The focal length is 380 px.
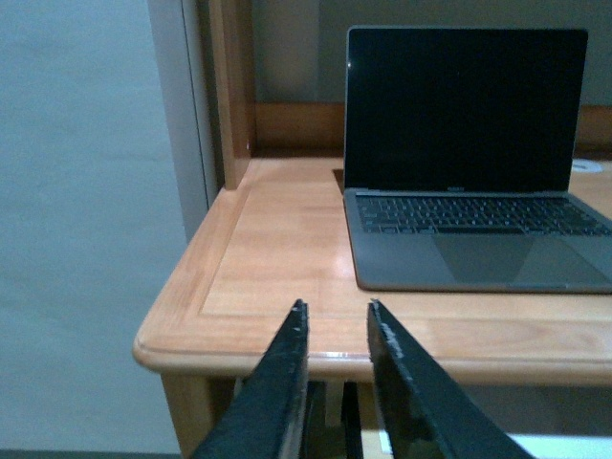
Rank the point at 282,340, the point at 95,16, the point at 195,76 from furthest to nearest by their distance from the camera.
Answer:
the point at 195,76, the point at 95,16, the point at 282,340

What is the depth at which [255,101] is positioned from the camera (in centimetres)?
66.8

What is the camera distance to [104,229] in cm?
55.5

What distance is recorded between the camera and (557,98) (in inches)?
19.10

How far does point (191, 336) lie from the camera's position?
0.285m

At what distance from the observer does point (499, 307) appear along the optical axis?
1.020 feet

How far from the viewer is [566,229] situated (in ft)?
1.364

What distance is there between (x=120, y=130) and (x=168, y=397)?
0.344 m

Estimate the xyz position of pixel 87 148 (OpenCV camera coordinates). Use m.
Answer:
(-0.287, -0.114, 0.499)

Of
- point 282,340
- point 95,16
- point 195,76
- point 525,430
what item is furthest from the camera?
point 195,76

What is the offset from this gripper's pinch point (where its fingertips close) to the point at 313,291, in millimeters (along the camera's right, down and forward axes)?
(-2, 28, 233)

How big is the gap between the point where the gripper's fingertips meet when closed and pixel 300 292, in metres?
0.234

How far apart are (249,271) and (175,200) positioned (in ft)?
0.758

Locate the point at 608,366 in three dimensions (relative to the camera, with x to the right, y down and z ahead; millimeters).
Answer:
(209, 91, 262)

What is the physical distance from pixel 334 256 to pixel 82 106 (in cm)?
37.0

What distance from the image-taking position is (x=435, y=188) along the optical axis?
51.2cm

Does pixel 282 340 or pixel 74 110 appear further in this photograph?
pixel 74 110

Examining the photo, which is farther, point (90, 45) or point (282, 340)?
point (90, 45)

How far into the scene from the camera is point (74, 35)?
0.440 m

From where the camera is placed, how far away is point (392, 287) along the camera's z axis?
0.330 m

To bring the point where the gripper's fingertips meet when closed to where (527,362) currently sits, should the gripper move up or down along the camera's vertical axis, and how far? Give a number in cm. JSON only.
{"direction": "down", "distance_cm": 6.8}

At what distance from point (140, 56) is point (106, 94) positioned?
65mm

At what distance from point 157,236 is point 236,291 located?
280 millimetres

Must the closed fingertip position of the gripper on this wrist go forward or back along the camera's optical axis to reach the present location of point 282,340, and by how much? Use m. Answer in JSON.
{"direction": "back", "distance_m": 0.021}

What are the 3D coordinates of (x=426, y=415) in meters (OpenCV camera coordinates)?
(0.020, 0.030, 0.063)

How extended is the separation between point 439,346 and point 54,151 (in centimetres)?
52.0

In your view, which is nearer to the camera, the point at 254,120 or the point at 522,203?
the point at 522,203
